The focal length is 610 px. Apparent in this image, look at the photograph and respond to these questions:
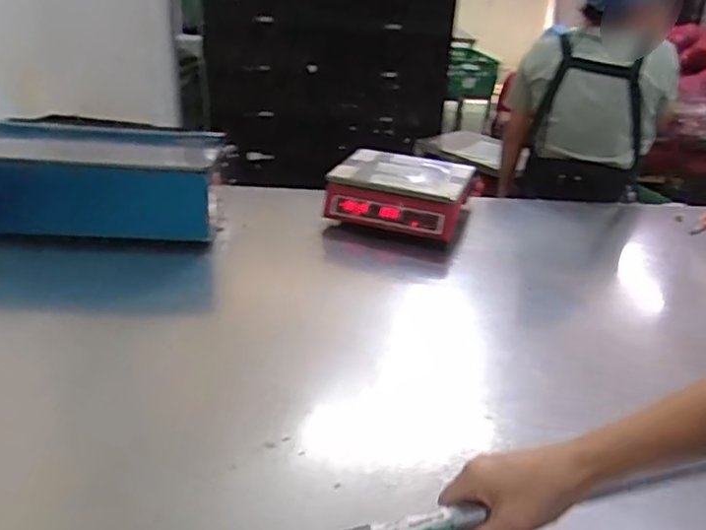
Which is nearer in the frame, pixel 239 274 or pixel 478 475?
pixel 478 475

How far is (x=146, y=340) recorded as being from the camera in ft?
4.106

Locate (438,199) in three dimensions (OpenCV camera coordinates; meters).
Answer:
(0.189, -0.145, 1.347)

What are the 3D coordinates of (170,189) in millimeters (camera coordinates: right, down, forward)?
(-357, -148, 1213)

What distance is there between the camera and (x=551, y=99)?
1822 millimetres

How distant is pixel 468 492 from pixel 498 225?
103.8 cm

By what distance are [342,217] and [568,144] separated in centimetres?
87.3

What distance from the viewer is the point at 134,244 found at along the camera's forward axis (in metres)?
1.278

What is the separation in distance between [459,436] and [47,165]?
0.962 meters

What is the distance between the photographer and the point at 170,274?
4.146ft

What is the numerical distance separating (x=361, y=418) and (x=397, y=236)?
0.411 meters

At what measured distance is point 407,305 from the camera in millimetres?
1191

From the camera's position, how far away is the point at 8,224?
1.279 metres

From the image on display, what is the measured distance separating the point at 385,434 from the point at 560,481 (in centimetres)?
81.5

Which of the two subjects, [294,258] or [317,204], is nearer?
[294,258]

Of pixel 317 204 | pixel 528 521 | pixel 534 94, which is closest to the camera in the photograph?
pixel 528 521

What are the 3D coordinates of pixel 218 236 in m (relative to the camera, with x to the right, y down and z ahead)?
(-0.296, -0.062, 1.357)

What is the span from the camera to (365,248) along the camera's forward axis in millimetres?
1360

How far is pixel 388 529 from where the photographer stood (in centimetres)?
44.2

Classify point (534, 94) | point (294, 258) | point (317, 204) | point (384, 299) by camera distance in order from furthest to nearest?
point (534, 94) → point (317, 204) → point (294, 258) → point (384, 299)

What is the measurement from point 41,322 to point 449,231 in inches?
33.69

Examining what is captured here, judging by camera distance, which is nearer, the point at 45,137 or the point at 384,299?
the point at 384,299

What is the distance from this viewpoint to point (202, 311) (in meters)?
1.280
